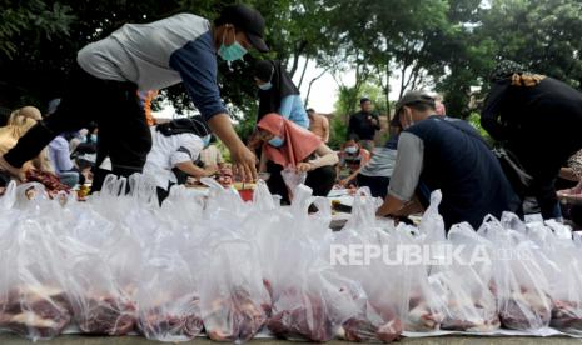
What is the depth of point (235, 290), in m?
1.681
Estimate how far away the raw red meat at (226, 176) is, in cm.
628.3
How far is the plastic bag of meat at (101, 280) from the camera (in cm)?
168.0
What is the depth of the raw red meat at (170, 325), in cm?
166.2
